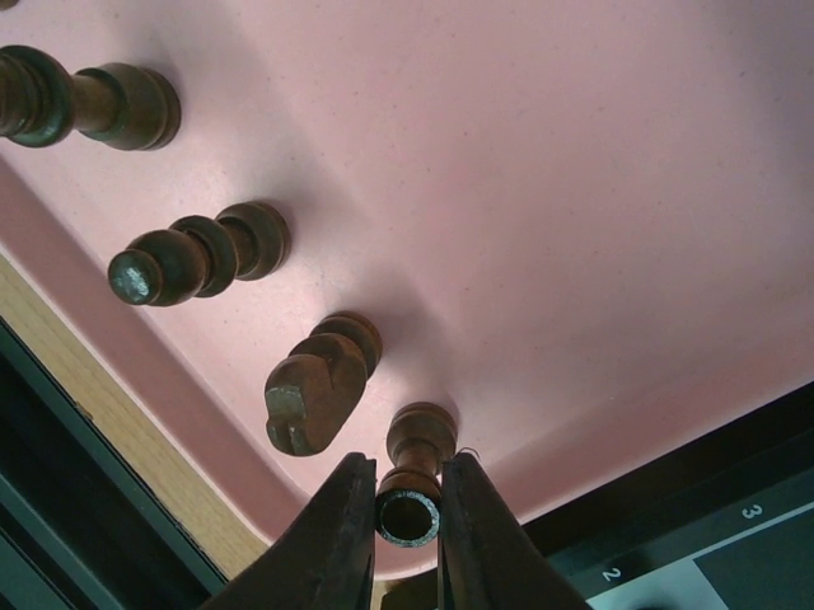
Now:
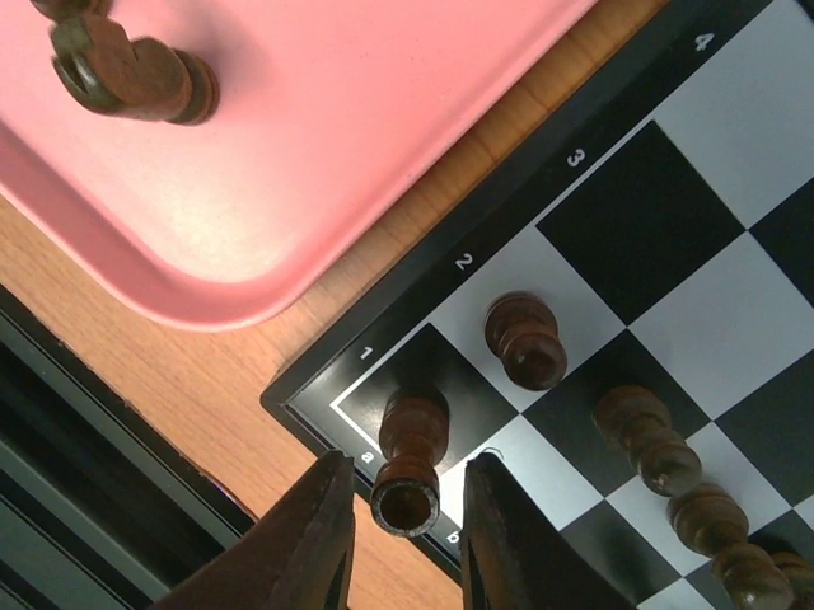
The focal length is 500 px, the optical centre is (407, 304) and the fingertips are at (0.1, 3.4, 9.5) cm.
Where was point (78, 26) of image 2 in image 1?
[295, 393]
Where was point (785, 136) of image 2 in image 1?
out of view
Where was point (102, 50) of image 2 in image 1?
[312, 413]
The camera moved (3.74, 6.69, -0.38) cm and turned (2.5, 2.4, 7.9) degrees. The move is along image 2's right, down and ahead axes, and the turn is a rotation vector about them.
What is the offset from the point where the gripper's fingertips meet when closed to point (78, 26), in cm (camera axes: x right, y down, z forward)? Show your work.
Same point in image 1: (295, 393)
Lens distortion: small
Without the rotation = (295, 393) rotated by (-2.5, -2.4, -7.9) degrees = (287, 433)
Shift in y = 433 - 26 = 407 px
Pixels from centre = 433 - 304 = 129 px
Depth = (focal length * move down - pixels from centre * move ahead) / shift = (500 * 6.69 - 129 * (-0.38)) / 407 = (3345 - (-49.02)) / 407 = 3394.02 / 407 = 8.3 cm
Right of the camera = (x - centre x) * depth / focal length = (78 - 407) * 8.3 / 500 = -5.5 cm
Down from the camera = (y - centre y) * depth / focal length = (26 - 304) * 8.3 / 500 = -4.6 cm
Offset = (right, down, depth) - fingertips = (-5.5, -4.6, 8.3) - (0.1, 3.4, 9.5) = (-5.6, -8.0, -1.2) cm
Would closing now pinch that exact spot? no
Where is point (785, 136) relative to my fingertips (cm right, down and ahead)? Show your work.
Same point in image 1: out of view, so can't triangulate
Depth: about 10.0 cm
Right of the camera = (x - centre x) * depth / focal length = (785 - 407) * 10.0 / 500 = 7.6 cm
Down from the camera = (y - centre y) * depth / focal length = (136 - 304) * 10.0 / 500 = -3.4 cm
Offset = (right, down, depth) - fingertips = (7.6, -3.4, 10.0) - (0.1, 3.4, 9.5) = (7.5, -6.8, 0.5) cm
Would closing now pinch that exact spot? no
